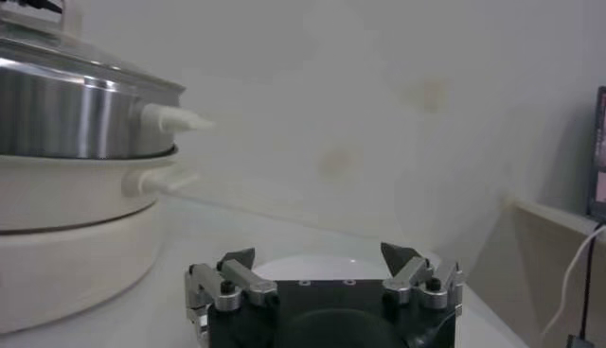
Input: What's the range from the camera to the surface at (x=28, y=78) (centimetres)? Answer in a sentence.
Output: The distance between the camera and the surface at (x=28, y=78) comes out to 20.5 centimeters.
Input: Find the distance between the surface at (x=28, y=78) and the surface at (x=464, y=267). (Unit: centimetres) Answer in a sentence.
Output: In the real scene, the surface at (x=28, y=78) and the surface at (x=464, y=267) are separated by 75.6 centimeters, point to point.
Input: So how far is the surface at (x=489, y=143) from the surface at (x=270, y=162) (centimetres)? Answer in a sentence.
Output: The surface at (x=270, y=162) lies at a distance from the surface at (x=489, y=143) of about 44.3 centimeters.
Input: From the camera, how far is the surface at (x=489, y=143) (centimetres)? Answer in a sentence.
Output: The distance between the lens and the surface at (x=489, y=143) is 63.1 centimeters.
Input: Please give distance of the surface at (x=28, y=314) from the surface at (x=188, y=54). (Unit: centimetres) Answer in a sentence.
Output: The distance of the surface at (x=28, y=314) from the surface at (x=188, y=54) is about 49.1 centimeters.
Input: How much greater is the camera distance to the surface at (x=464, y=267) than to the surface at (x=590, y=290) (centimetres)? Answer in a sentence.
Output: Relative to the surface at (x=590, y=290), the surface at (x=464, y=267) is further back by 19.6 centimeters.
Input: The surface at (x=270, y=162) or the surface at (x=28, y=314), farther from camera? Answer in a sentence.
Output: Ranking the surface at (x=270, y=162) and the surface at (x=28, y=314) by depth, the farther comes out as the surface at (x=270, y=162).
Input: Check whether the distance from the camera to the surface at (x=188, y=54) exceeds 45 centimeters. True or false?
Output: True.
